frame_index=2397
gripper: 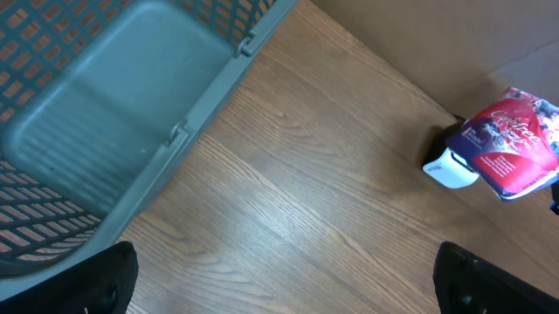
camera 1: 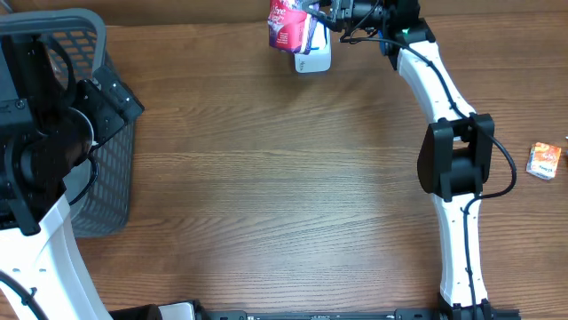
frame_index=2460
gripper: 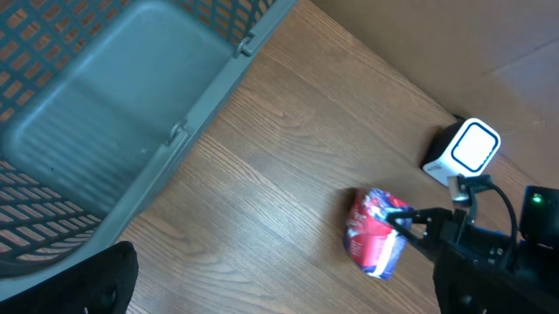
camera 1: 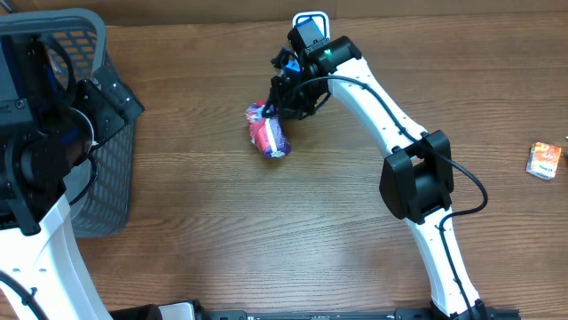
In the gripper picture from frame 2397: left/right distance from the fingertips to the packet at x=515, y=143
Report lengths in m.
right by 0.316 m

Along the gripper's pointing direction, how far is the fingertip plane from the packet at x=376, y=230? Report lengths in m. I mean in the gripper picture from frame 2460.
0.282 m

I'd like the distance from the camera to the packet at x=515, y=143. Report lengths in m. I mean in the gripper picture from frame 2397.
0.377 m

